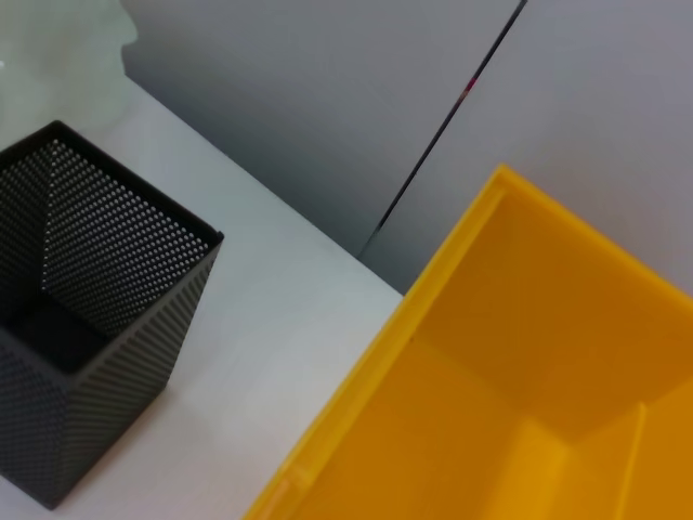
distance from camera to pixel (64, 142)?
A: 23.2cm B: 10.6cm C: 111.6cm D: 50.9cm
Answer: A
distance from camera to pixel (170, 212)?
A: 6.2cm B: 46.5cm C: 12.1cm D: 23.7cm
Answer: D
distance from camera to pixel (80, 342)?
A: 29.5cm B: 18.8cm C: 46.1cm
Answer: A
distance from camera to pixel (436, 382)?
A: 70.6cm B: 35.9cm
Answer: B
